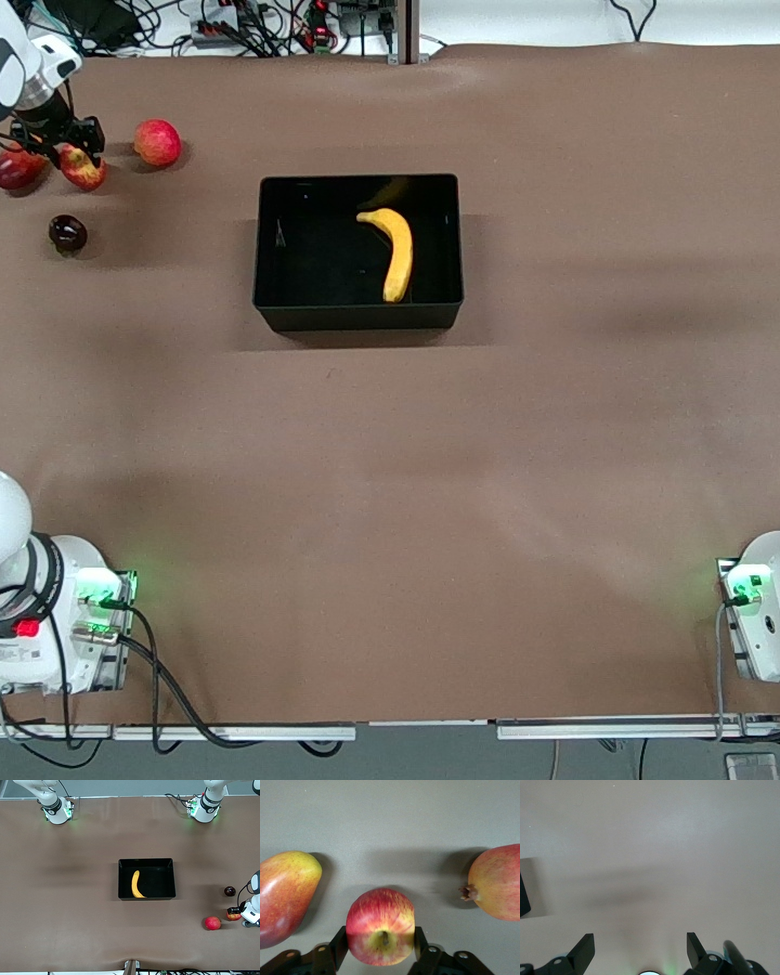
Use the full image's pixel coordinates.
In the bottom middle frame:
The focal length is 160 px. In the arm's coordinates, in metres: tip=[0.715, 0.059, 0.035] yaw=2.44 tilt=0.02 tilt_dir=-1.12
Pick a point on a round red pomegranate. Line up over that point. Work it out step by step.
Round red pomegranate: at (497, 883)
Where the gripper would land: (381, 938)
Error right in the picture ≈ 0.104 m
Error up in the picture ≈ 0.059 m
Picture right, in the arm's axes = (cos(yaw), sin(yaw)) = (cos(2.44), sin(2.44)) = (-0.764, 0.645)
Picture up, in the arm's axes = (-sin(yaw), cos(yaw)) = (-0.645, -0.764)
Move = error right × picture right + error up × picture up = 0.104 × (-0.764, 0.645) + 0.059 × (-0.645, -0.764) = (-0.118, 0.022) m
New position = tip + move = (0.715, 0.059) + (-0.118, 0.022) = (0.597, 0.081) m
Distance to move = √((-0.118)² + 0.022²) = 0.120 m
Lined up before the move (within 0.02 m)? 0.120 ≥ 0.02, so no
